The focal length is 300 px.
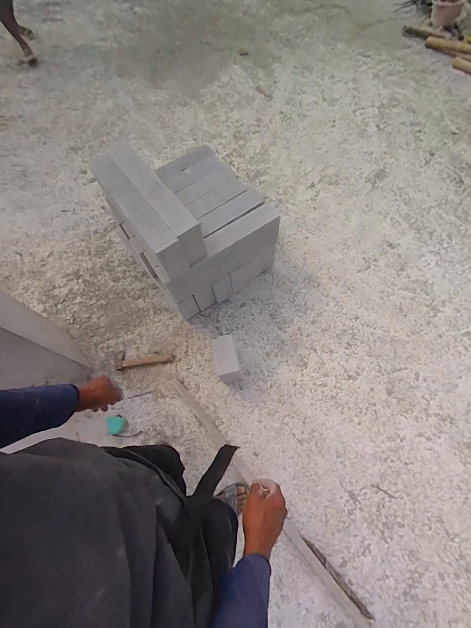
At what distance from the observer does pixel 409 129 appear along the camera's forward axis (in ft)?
7.270

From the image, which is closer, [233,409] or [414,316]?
[233,409]

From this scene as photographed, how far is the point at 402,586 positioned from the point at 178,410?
111.9 centimetres

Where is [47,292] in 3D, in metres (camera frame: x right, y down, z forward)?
(-1.194, -0.138, 1.880)

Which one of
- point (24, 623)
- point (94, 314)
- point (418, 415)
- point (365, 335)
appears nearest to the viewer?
point (24, 623)

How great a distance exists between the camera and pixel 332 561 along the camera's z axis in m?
1.164

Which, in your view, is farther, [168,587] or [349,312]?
[349,312]

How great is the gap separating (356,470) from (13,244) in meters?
2.535

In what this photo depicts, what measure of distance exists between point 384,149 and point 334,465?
2119mm

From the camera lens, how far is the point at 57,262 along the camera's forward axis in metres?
1.981

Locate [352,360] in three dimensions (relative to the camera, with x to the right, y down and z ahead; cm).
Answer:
(59.1, 23.4, 149.4)

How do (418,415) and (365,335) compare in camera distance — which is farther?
(365,335)

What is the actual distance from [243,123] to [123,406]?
7.788ft

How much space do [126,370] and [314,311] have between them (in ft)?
3.464

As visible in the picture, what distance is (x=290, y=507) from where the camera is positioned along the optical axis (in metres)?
1.245

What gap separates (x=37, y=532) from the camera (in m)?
0.219

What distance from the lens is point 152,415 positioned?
4.772ft

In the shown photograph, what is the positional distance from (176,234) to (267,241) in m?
0.476

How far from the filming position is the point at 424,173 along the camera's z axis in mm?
1992

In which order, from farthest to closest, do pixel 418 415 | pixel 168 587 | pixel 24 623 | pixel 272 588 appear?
1. pixel 418 415
2. pixel 272 588
3. pixel 168 587
4. pixel 24 623

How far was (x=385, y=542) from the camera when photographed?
117.7cm

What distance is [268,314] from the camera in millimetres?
1629

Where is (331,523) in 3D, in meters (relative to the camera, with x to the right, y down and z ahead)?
(0.396, 0.860, 1.217)
